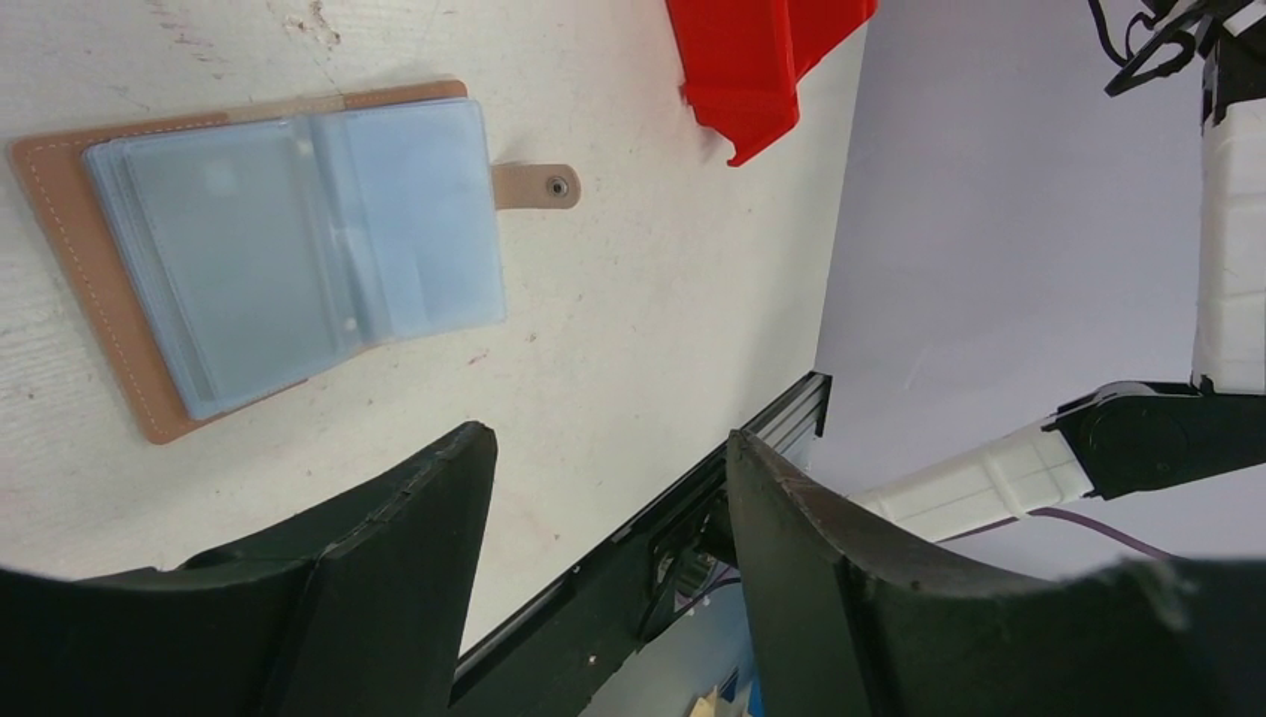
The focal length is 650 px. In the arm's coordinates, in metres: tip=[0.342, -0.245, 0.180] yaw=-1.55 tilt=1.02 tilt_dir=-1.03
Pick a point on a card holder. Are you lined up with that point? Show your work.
Card holder: pixel (305, 223)
Spot straight below the gripper: (261, 301)
Gap right in the picture ≈ 0.022 m
Gap up in the picture ≈ 0.024 m
Picture right, in the arm's axes = (cos(yaw), sin(yaw)) = (cos(-1.55), sin(-1.55)) = (0.021, -1.000)
Picture up, in the arm's axes = (-sin(yaw), cos(yaw)) = (1.000, 0.021)
Move = gap right × picture right + gap up × picture up = 0.022 × (0.021, -1.000) + 0.024 × (1.000, 0.021) = (0.024, -0.021) m
Target = tip + move = (0.342, -0.245) + (0.024, -0.021) = (0.366, -0.266) m
Distance to move = √(0.024² + (-0.021)²) = 0.032 m
Lined up (within 0.02 m)? 0.032 ≥ 0.02, so no
